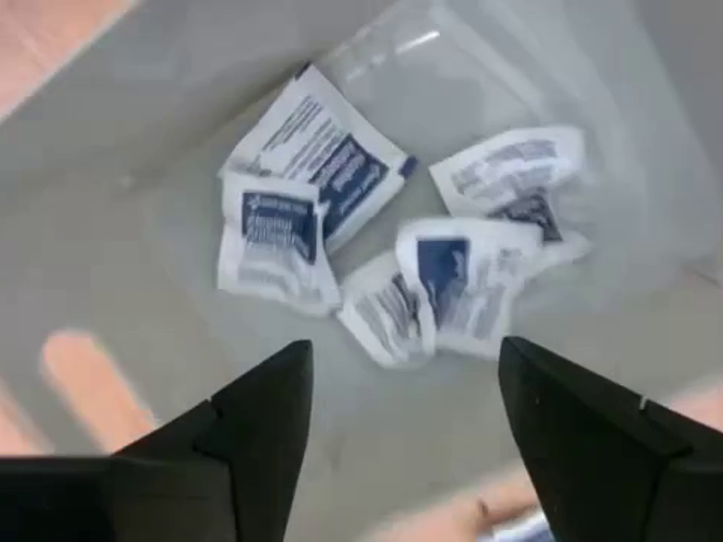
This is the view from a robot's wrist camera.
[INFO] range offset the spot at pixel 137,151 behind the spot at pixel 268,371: 7.0 cm.
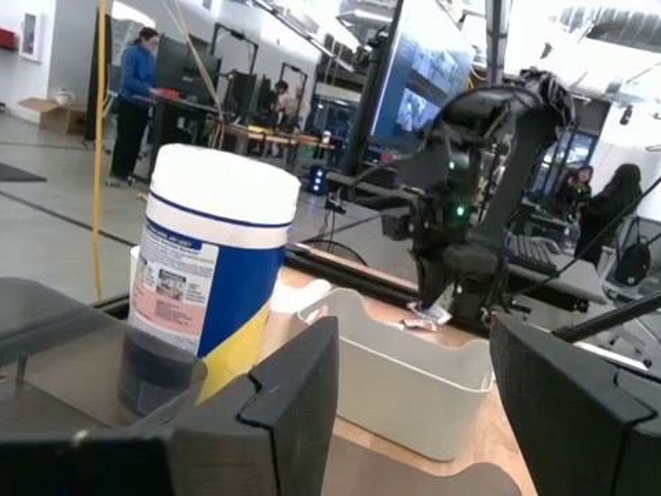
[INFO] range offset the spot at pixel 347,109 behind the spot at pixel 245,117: 70.3 cm.
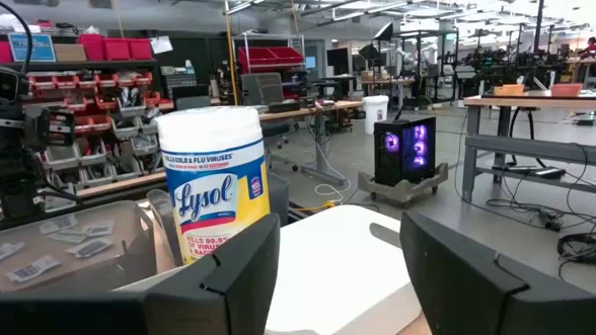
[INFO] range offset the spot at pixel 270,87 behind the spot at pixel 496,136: 44.2 cm.
